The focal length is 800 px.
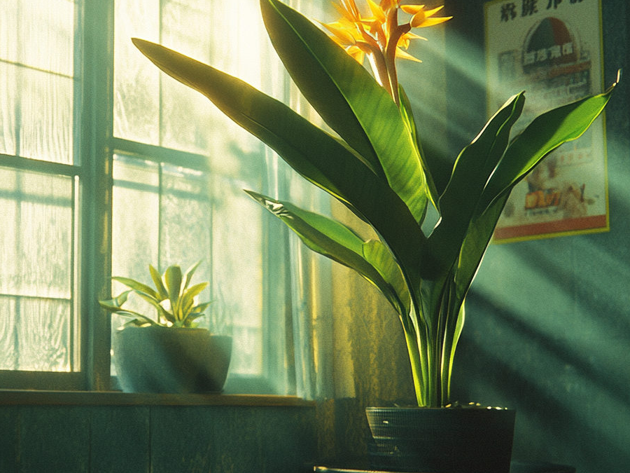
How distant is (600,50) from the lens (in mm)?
2399

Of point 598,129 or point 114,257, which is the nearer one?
point 114,257

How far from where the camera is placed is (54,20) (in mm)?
1743

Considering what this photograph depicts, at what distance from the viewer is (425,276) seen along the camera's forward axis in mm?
1377

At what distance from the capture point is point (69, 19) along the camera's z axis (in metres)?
1.78

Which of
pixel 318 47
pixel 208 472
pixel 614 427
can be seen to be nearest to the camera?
pixel 318 47

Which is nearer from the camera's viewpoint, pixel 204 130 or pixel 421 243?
pixel 421 243

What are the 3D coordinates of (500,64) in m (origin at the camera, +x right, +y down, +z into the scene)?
(0.61, -0.56, 2.62)

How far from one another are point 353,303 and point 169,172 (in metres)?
0.60

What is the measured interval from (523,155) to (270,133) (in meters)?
0.42

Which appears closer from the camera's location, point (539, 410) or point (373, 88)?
point (373, 88)

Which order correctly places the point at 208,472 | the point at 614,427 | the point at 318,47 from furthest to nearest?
1. the point at 614,427
2. the point at 208,472
3. the point at 318,47

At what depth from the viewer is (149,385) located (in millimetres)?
1715

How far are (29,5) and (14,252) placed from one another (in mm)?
537

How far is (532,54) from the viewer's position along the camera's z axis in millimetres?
2549

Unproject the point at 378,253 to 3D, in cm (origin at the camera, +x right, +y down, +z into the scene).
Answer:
(11, 3, 145)

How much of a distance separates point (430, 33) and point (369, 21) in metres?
1.16

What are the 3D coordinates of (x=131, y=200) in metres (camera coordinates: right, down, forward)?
(-0.43, -0.08, 1.86)

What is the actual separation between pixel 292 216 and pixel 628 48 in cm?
141

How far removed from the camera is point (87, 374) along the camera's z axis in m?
1.71

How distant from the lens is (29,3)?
169 centimetres

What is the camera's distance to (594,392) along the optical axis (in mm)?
2330

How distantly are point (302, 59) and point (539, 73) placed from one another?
1448 millimetres
